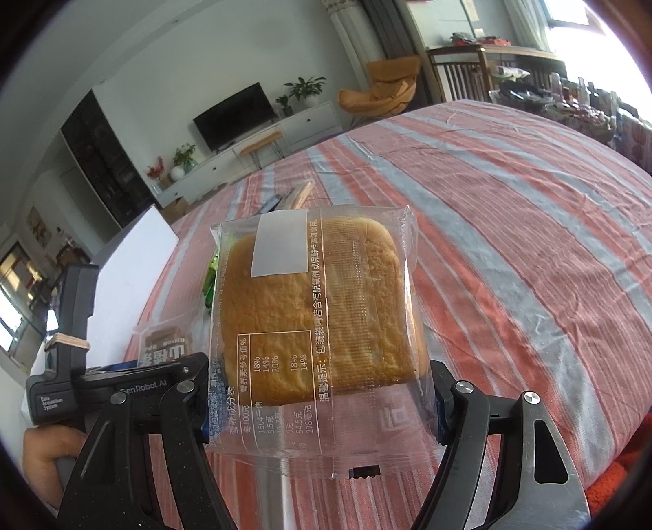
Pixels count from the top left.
### Point to a wrapped bread.
(318, 310)

### What's the distance from my viewpoint to the point at (286, 288)? Give it in meters. A rough figure will do. Tell me briefly.
It's roughly 0.10 m from the lens.

### distance camera the point at (166, 265)
Give it in meters. A rough figure will do. Tell me briefly.
The point at (166, 265) sits about 0.42 m away.

